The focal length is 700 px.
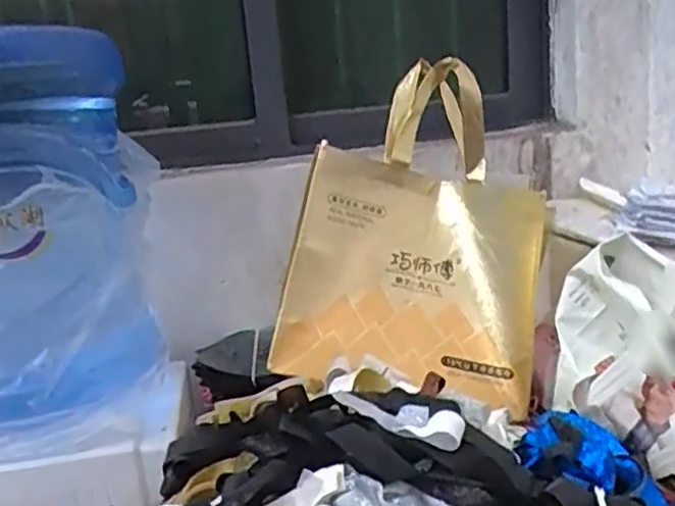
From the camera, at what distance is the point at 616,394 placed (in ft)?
2.46

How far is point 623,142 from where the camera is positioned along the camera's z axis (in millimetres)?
1241

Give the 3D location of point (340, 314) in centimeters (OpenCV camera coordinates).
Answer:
(0.3, 8.0, 91.0)

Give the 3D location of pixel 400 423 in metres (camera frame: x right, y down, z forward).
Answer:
(0.051, 0.139, 0.574)

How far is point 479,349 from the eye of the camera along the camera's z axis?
2.944 ft

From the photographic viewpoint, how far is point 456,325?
3.015 ft

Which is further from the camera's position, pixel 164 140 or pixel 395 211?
pixel 164 140

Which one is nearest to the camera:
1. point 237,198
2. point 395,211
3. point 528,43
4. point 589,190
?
point 395,211

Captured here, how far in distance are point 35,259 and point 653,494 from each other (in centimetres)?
60.3

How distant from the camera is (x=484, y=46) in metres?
1.33

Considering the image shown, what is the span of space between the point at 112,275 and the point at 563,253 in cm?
65.3

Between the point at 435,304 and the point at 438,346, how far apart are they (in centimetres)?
5.5

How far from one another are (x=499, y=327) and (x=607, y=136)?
0.53 m

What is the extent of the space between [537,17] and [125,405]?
1.02 meters

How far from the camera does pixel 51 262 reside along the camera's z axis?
667mm

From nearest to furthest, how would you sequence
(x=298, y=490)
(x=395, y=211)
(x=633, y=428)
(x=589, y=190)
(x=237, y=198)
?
1. (x=298, y=490)
2. (x=633, y=428)
3. (x=395, y=211)
4. (x=237, y=198)
5. (x=589, y=190)

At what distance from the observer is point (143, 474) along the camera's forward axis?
0.70 metres

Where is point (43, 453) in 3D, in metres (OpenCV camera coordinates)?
(-0.284, 0.194, 0.681)

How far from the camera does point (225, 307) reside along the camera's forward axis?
1166 mm

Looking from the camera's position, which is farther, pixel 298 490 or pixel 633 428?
pixel 633 428

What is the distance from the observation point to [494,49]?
1.33 metres

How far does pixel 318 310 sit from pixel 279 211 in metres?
0.22
